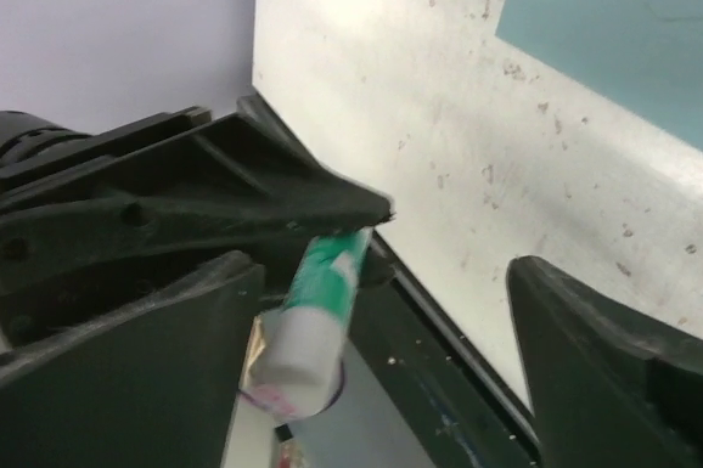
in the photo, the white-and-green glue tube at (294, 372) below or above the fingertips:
below
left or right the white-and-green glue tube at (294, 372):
left
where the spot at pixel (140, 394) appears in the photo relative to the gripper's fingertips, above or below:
below
